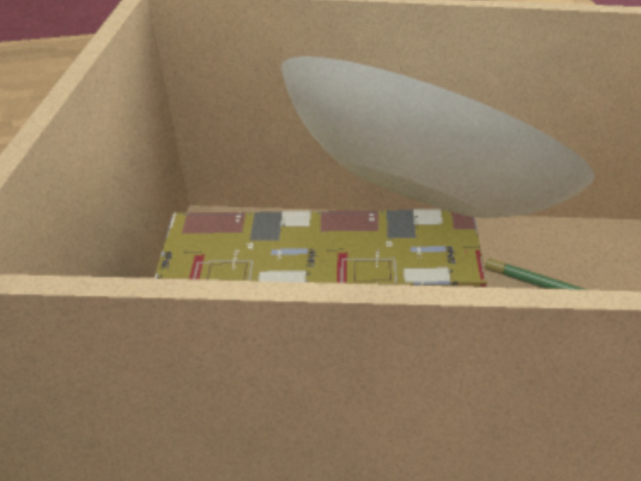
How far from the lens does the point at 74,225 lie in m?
0.438

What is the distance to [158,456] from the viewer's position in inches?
14.33

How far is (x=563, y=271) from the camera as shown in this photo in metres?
0.555

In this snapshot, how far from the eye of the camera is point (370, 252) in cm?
46.4

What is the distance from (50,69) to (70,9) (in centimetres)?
192.9

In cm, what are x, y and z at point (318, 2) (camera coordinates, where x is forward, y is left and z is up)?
(52.8, -0.1, 15.4)

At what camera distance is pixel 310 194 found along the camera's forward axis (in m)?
0.622

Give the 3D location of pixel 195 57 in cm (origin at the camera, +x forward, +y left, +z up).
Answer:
(56.4, 8.1, 12.3)

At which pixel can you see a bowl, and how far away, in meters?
[431, 141], 0.377 meters

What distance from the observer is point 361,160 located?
418 mm

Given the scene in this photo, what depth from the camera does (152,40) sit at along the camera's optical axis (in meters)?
0.553

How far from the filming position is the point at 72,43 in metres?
0.889
